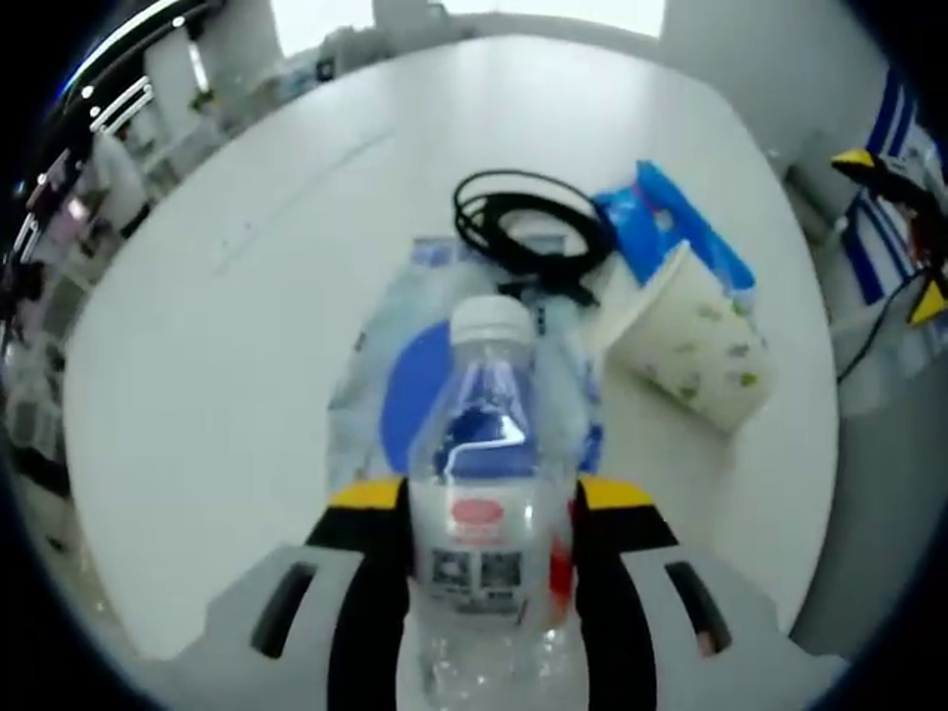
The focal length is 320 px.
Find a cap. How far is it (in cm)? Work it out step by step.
Position in the image: (492, 317)
Endpoints: (451, 319), (532, 319)
Size in the image = 532 - 451 = 81 px
Actual size ≈ 3.0 cm
Depth = focal length × actual size / size in the image = 320 × 3.0 / 81 = 11.9 cm
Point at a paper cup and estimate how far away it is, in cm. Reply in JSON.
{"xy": [686, 336], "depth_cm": 11.7}
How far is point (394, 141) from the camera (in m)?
0.31
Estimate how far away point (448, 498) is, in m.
0.08
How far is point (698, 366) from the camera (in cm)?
11.8
